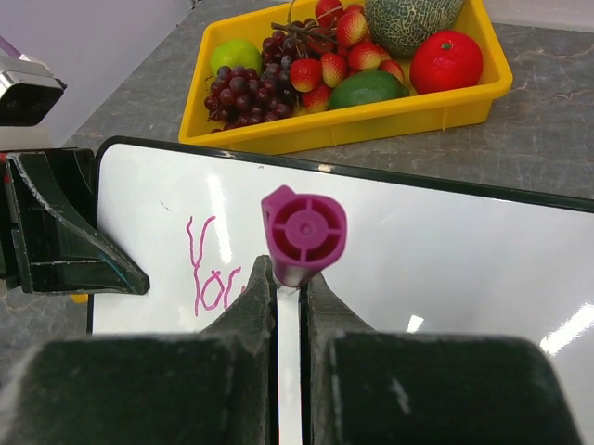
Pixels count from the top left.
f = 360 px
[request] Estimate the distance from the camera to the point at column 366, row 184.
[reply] 188 millimeters.
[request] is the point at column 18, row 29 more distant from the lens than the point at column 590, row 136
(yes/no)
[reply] Yes.
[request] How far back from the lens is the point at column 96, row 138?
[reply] 596 millimeters.
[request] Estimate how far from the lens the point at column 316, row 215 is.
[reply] 63 millimeters.
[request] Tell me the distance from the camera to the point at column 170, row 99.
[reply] 595 millimeters.
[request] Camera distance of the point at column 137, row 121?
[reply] 589 millimeters.
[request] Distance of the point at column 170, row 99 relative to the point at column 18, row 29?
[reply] 253 millimeters.
